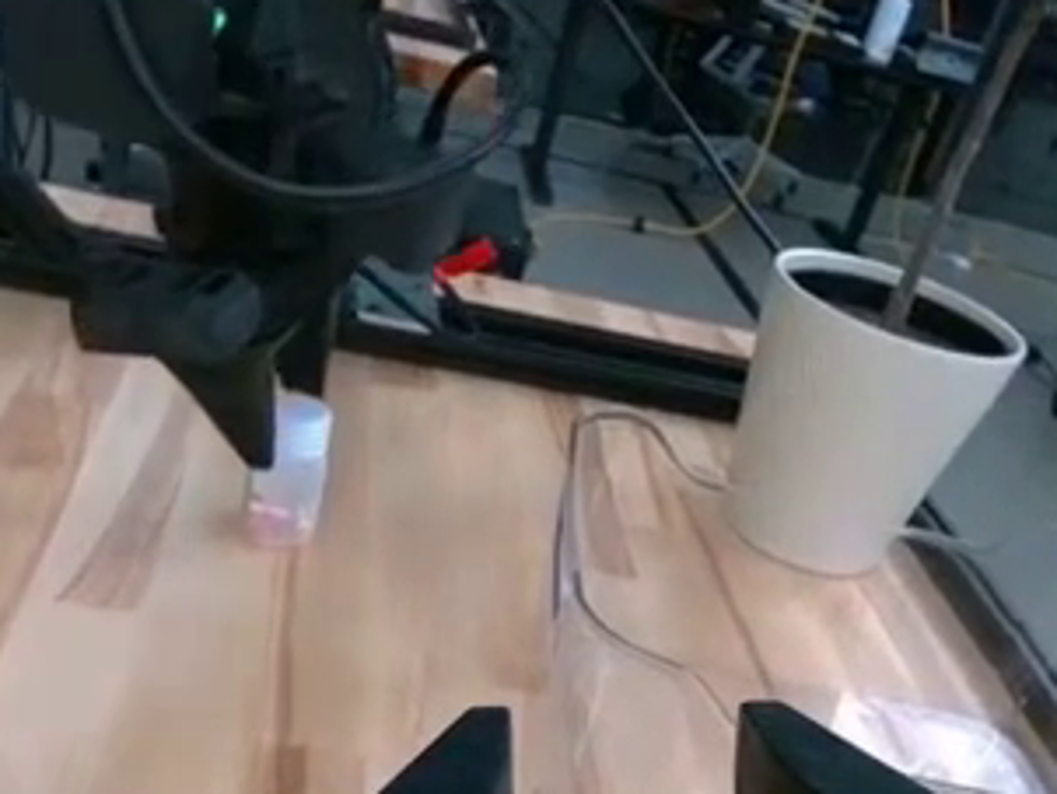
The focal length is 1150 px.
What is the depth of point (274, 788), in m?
0.385
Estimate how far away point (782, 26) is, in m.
3.934
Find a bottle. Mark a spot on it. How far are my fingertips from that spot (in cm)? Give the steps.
Where the fingertips would meet: pixel (647, 762), depth ≈ 10.9 cm
Bottle: pixel (292, 477), depth ≈ 50.3 cm
Ahead = object depth - fingertip depth = 50.3 - 10.9 = 39.4 cm
Right of the fingertips ≈ -11.8 cm
Down from the fingertips ≈ -5.8 cm
Straight-line distance = √(ahead² + right² + down²) = √(39.4² + (-11.8)² + (-5.8)²) = 41.5 cm
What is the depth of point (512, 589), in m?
0.523
